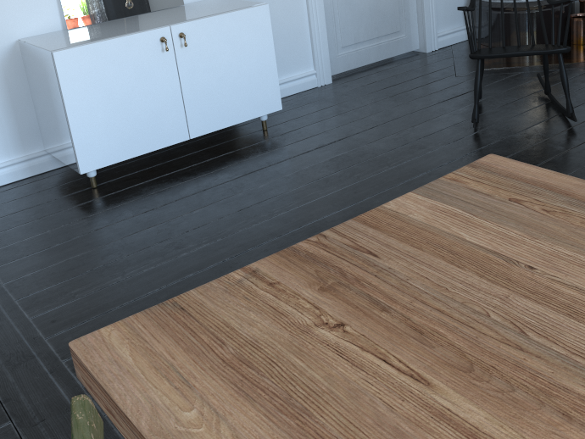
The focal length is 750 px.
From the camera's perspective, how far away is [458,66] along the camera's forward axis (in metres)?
5.08

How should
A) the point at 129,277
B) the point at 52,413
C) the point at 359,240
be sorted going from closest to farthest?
the point at 359,240 → the point at 52,413 → the point at 129,277

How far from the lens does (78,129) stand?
11.8 ft

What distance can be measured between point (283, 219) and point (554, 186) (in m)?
1.79

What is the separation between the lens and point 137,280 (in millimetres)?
2902

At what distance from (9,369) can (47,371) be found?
134 mm

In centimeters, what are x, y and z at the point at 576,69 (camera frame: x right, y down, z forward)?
(184, -97, 469)

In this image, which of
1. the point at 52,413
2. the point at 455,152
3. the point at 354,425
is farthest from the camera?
the point at 455,152

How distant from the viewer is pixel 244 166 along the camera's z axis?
151 inches

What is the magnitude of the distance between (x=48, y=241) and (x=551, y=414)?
275 cm

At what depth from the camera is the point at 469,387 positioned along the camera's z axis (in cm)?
102

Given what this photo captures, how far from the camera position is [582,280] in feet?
3.97

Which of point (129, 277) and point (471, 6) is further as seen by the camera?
point (471, 6)

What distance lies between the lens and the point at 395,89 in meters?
4.76

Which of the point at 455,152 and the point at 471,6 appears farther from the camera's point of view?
the point at 471,6

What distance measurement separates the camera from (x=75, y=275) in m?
3.00

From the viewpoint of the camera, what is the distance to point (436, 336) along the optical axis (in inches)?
44.4

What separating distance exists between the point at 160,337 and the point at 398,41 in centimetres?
459

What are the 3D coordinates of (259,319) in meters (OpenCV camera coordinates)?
(-0.05, 0.16, 1.23)

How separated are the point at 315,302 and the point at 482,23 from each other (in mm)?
4713

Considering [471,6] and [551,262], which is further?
[471,6]

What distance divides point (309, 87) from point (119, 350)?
396 cm

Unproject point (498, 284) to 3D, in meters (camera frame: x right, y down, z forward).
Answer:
(0.34, 0.11, 1.23)
